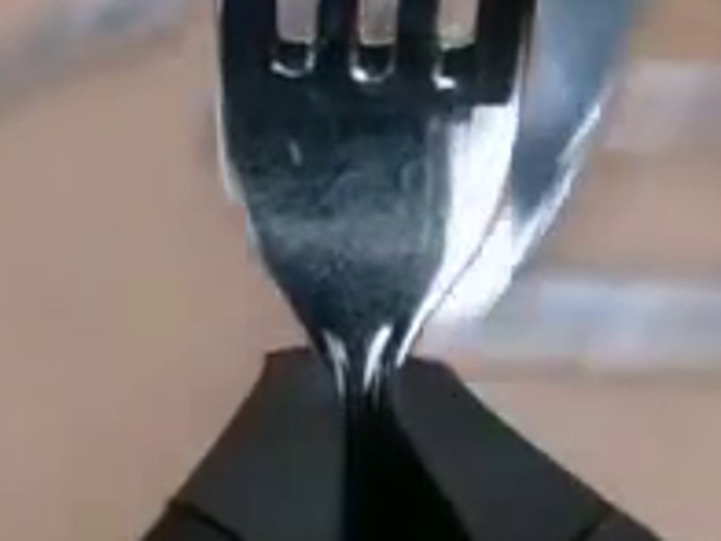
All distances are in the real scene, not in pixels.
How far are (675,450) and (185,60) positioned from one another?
0.111 m

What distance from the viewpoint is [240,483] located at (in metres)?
0.078

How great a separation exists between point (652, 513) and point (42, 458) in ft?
0.341

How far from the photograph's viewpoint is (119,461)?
0.665ft

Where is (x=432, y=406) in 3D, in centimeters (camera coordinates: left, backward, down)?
(-0.5, -9.4, 1.0)

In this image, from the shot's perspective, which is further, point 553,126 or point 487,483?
point 553,126

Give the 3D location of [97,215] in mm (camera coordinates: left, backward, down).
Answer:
(48, -211, -10)

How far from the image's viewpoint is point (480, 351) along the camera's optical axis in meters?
0.213

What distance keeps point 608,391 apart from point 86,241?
95 millimetres

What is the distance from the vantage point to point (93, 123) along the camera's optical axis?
0.703 feet

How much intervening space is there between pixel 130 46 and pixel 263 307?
55 mm

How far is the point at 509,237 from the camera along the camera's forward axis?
218mm

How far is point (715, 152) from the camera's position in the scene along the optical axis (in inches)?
8.86

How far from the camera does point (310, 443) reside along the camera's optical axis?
85 millimetres

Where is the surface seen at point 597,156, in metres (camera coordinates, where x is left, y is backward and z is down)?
(-0.042, -0.223, -0.021)

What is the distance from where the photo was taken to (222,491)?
0.077 meters

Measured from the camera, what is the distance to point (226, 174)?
0.215 m

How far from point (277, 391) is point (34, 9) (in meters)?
0.145

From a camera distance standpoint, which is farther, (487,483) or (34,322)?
(34,322)
